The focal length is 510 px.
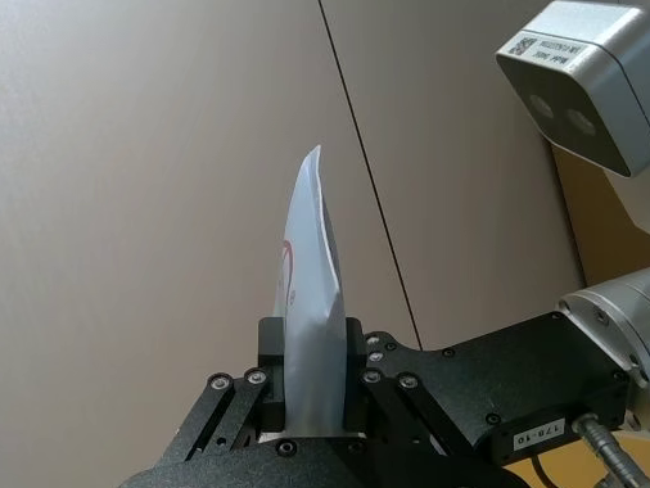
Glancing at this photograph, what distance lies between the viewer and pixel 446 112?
72.1 cm

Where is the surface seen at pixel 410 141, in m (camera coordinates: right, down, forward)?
(0.111, -0.134, 0.671)

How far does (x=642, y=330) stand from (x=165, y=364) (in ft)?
1.19

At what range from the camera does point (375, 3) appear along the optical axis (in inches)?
25.59

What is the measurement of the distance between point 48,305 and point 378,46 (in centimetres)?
49.1

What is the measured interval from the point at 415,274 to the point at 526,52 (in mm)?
523

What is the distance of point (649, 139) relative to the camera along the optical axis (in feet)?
0.46

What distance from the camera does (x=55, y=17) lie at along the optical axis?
406mm

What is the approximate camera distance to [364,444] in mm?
126

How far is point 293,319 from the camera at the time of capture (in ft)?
0.50

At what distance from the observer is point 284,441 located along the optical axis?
0.13 meters

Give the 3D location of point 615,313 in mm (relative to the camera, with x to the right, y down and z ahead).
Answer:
(111, 27, 200)

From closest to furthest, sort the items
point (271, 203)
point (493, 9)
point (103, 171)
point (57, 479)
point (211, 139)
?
1. point (57, 479)
2. point (103, 171)
3. point (211, 139)
4. point (271, 203)
5. point (493, 9)

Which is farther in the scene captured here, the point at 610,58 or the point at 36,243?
the point at 36,243

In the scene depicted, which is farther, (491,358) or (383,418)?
(491,358)

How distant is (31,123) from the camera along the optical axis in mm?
386

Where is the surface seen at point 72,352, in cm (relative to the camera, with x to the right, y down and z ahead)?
(-20.0, 8.6, 38.8)

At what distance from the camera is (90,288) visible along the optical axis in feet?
1.32

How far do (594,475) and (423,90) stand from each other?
490mm

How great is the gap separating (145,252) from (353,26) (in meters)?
0.39

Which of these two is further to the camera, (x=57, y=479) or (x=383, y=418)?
(x=57, y=479)

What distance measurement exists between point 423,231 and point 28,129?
1.540 feet

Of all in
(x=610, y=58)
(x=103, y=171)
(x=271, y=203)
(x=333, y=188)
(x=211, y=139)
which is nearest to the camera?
(x=610, y=58)
